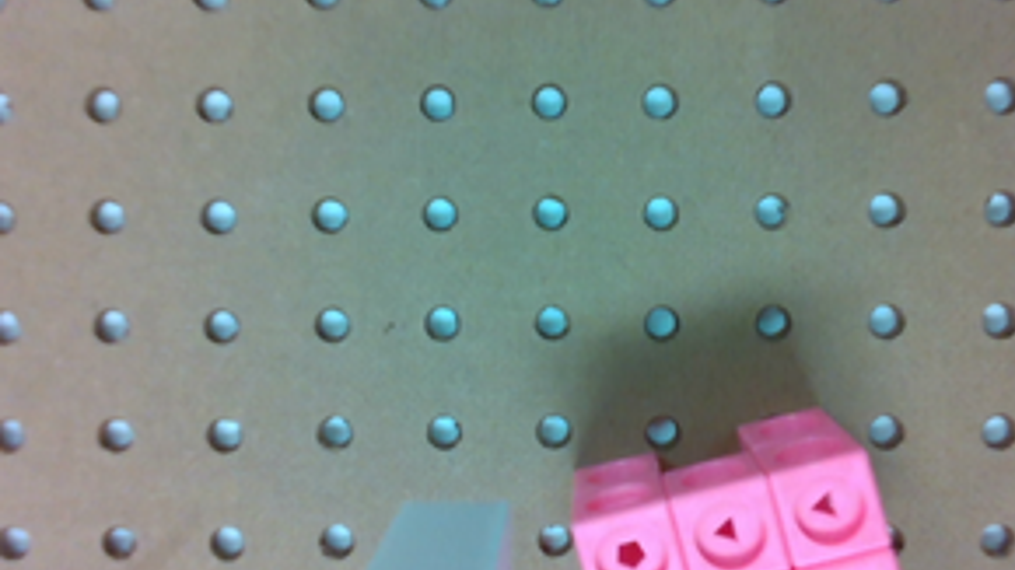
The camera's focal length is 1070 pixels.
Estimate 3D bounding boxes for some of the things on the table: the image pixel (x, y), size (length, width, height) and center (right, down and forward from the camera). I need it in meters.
1. pink block: [827, 498], [0.022, 0.020, 0.040], [0.063, 0.040, 0.225] m

